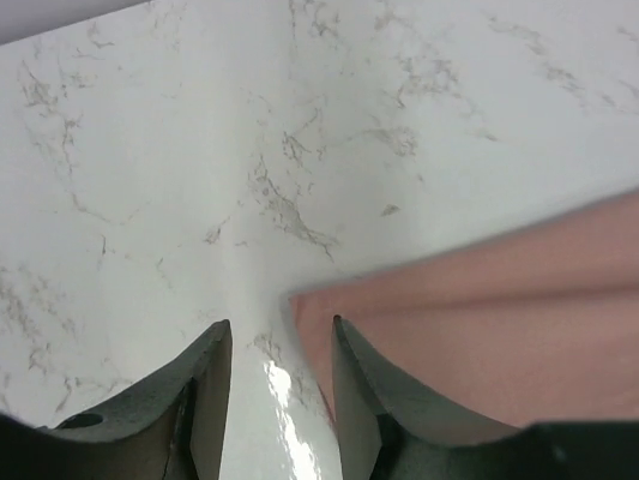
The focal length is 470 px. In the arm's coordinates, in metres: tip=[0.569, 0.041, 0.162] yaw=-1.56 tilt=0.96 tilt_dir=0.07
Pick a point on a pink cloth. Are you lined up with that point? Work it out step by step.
Pink cloth: at (530, 325)
Going straight down, the gripper lands at: (302, 320)
Gap right in the picture ≈ 0.138 m
Gap up in the picture ≈ -0.003 m
Picture right, in the arm's axes = (cos(yaw), sin(yaw)) = (cos(-1.56), sin(-1.56)) = (0.011, -1.000)
Picture up, in the arm's axes = (-sin(yaw), cos(yaw)) = (1.000, 0.011)
Move = gap right * picture right + gap up * picture up = 0.138 * (0.011, -1.000) + (-0.003) * (1.000, 0.011) = (-0.001, -0.138) m
Goal = tip + move = (0.569, 0.041) + (-0.001, -0.138) = (0.568, -0.097) m
Length of the move = sqrt((-0.001)^2 + (-0.138)^2) = 0.138 m
Lined up (within 0.02 m)? 0.138 >= 0.02, so no
